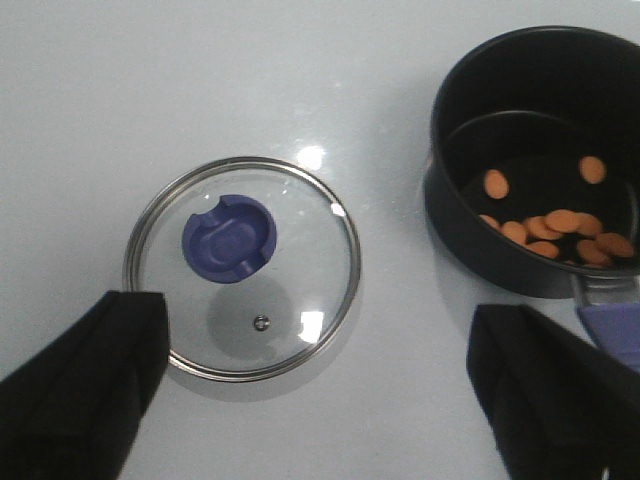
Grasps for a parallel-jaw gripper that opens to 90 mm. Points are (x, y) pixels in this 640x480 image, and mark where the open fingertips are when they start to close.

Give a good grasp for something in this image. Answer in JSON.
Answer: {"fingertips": [[186, 284], [288, 220]]}

